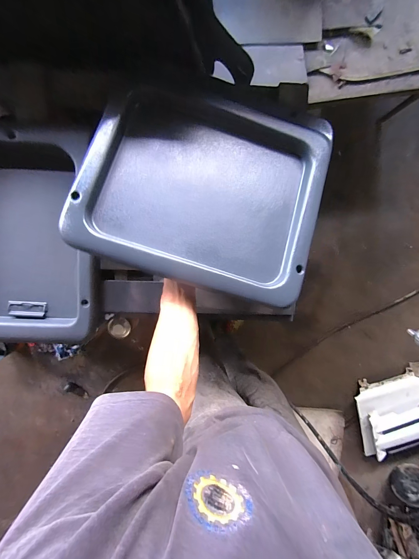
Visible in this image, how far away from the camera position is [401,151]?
104.7 centimetres

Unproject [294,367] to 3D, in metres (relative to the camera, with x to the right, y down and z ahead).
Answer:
(0.420, 0.437, 1.201)

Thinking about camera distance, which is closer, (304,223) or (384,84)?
(304,223)

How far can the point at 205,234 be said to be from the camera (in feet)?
1.414

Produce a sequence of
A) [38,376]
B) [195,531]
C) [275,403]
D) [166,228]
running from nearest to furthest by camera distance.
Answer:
1. [195,531]
2. [166,228]
3. [275,403]
4. [38,376]

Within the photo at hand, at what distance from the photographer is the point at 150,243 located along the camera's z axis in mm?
414

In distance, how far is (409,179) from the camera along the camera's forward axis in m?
1.051

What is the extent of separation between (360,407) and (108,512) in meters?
1.399

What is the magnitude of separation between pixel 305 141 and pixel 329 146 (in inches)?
1.91

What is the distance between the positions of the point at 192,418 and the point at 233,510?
0.283 m

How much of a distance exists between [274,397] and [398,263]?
3.062 ft

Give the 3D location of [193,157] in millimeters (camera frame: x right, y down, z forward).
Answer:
(-30, -225, 448)

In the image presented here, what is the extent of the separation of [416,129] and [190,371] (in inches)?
52.45

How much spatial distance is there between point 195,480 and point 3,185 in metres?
0.596

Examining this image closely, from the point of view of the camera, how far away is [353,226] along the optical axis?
1.082 meters

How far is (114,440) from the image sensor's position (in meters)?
0.250

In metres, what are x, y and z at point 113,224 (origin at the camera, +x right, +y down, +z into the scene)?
(-0.162, -0.092, 0.410)

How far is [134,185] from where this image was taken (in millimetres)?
424

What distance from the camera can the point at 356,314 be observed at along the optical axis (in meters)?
1.183

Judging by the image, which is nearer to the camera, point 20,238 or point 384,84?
point 20,238

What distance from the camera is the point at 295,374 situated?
47.36 inches

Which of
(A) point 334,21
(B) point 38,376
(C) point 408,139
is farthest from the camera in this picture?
(B) point 38,376

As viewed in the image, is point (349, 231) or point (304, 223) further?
point (349, 231)
